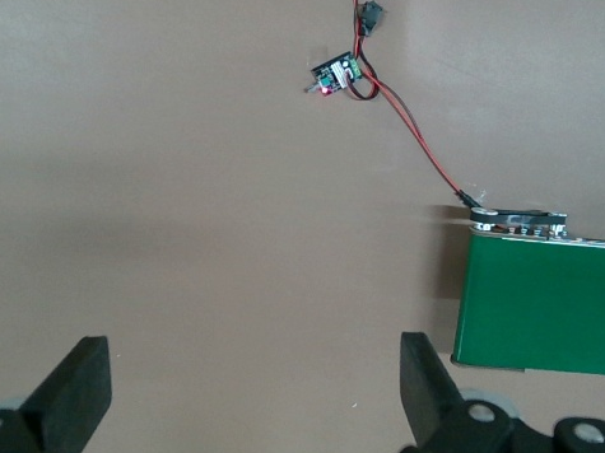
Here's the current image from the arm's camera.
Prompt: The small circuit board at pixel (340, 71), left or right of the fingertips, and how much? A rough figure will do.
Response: Right 69 mm

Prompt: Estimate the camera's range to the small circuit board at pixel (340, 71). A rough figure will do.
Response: 569 mm

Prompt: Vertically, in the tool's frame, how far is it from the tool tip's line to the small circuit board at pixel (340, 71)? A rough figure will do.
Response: Up 127 mm

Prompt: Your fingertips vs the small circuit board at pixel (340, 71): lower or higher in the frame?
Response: Lower

